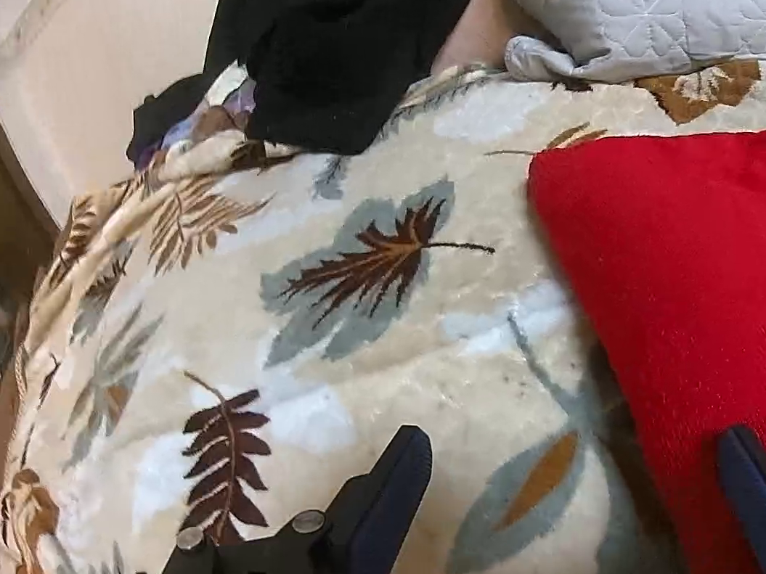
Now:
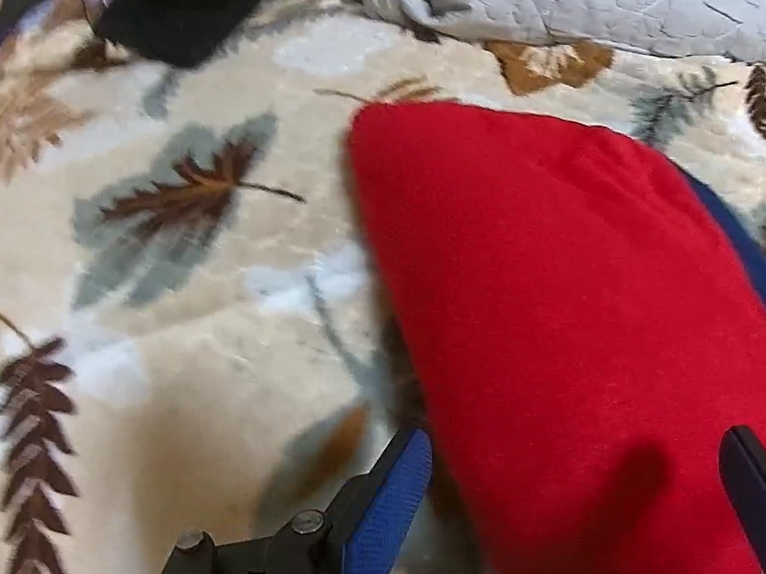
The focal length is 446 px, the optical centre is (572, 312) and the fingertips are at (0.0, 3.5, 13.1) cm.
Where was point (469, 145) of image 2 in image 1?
[647, 173]
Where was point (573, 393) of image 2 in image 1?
out of view
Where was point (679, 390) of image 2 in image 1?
out of view
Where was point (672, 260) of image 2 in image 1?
out of view
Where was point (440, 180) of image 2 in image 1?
[623, 206]
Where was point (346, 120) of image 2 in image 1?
[521, 173]
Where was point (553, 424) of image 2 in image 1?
[760, 430]
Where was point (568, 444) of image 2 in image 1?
out of view
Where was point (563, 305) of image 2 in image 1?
[761, 311]
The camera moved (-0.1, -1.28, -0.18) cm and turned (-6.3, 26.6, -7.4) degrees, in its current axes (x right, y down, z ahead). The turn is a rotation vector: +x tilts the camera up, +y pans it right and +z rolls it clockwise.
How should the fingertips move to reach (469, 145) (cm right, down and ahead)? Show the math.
Same point in image 1: (647, 173)
Lens distortion: too large to triangulate
Depth by eye ≈ 19.7 cm
Right of the camera ≈ -4.9 cm
Down from the camera ≈ -7.9 cm
From the fingertips = (right, down, depth) - fingertips = (-4.9, -7.9, 19.7) - (0.0, 3.5, 13.1) = (-4.9, -11.4, 6.6) cm
Between the fingers? no
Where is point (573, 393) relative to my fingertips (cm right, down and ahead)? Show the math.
Same point in image 1: out of view, so can't triangulate
Depth by eye ≈ 13.6 cm
Right of the camera = (x - centre x) · depth / focal length = (573 - 572) · 13.6 / 446 = 0.0 cm
Down from the camera = (y - centre y) · depth / focal length = (393 - 312) · 13.6 / 446 = 2.5 cm
From the fingertips = (right, down, depth) - fingertips = (0.0, 2.5, 13.6) - (0.0, 3.5, 13.1) = (0.0, -1.0, 0.5) cm
Between the fingers? maybe
